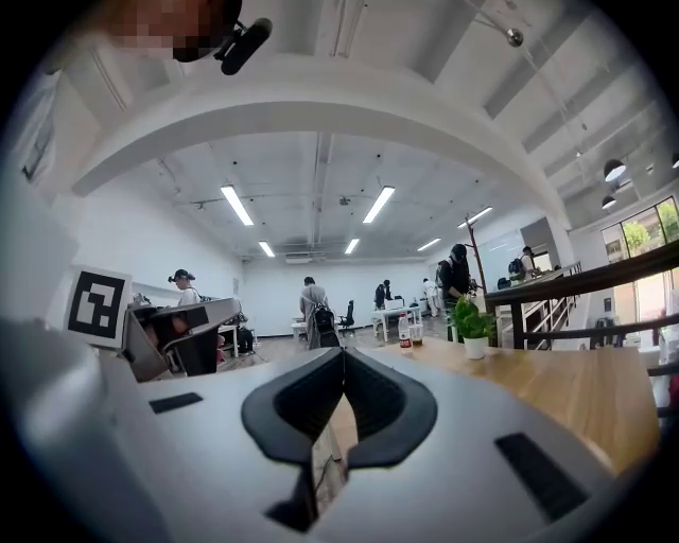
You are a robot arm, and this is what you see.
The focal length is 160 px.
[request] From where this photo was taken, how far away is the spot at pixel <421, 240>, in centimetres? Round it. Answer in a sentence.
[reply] The distance between the lens and the spot at pixel <421, 240> is 707 cm.
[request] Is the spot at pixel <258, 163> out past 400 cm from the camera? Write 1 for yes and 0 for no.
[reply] 0
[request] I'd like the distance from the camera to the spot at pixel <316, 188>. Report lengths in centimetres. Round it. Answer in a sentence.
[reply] From the viewpoint of this photo, the spot at pixel <316, 188> is 316 cm away.
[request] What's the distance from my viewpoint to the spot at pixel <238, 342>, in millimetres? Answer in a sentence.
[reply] From where the picture was taken, the spot at pixel <238, 342> is about 3442 mm away.
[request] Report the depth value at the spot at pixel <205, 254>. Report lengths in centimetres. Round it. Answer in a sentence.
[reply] From the lens, the spot at pixel <205, 254> is about 350 cm away.
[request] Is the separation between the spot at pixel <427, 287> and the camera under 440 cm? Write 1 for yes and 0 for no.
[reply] 0
